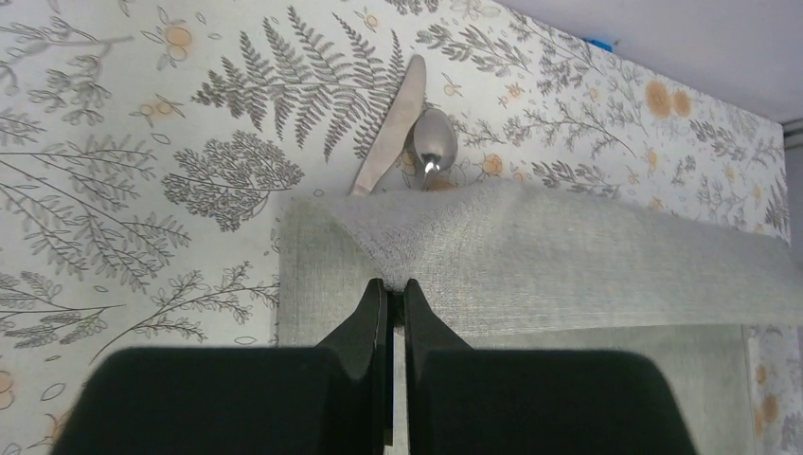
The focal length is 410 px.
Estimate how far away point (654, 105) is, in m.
0.415
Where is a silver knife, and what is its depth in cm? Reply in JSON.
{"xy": [408, 103], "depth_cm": 28.7}
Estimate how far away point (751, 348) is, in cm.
44.1
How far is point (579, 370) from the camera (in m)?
0.033
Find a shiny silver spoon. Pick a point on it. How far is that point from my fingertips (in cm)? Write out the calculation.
Where the fingertips would meet: pixel (397, 283), depth ≈ 14.9 cm
Shiny silver spoon: pixel (433, 137), depth ≈ 29.3 cm
Forward = object depth - fingertip depth = 29.3 - 14.9 = 14.4 cm
Right of the fingertips ≈ 2.3 cm
Down from the fingertips ≈ -8.6 cm
Straight-line distance = sqrt(forward^2 + right^2 + down^2) = sqrt(14.4^2 + 2.3^2 + (-8.6)^2) = 16.9 cm
